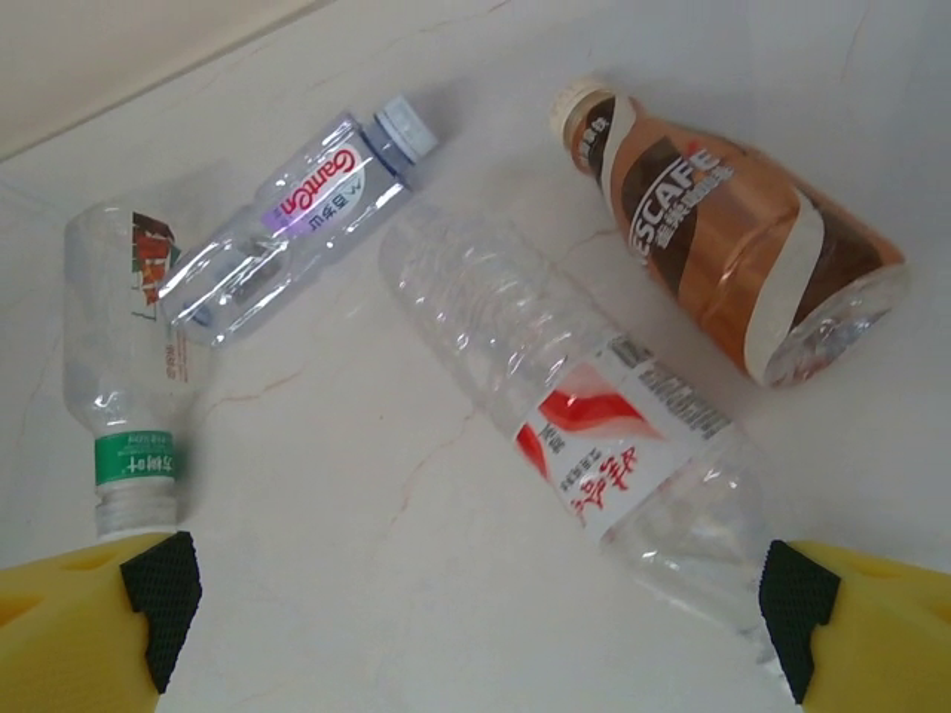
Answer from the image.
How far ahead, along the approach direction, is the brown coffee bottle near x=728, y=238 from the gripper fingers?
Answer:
roughly 5 inches
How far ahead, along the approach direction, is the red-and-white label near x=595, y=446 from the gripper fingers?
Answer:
roughly 3 inches
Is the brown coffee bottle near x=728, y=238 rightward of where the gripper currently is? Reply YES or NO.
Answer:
YES
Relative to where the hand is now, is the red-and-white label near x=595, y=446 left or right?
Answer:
right
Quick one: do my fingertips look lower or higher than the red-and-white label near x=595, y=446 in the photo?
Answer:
lower
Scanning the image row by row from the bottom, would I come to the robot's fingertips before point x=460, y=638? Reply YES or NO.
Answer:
NO
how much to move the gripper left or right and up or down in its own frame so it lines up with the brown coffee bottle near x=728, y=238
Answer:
right 3 inches, up 1 inch
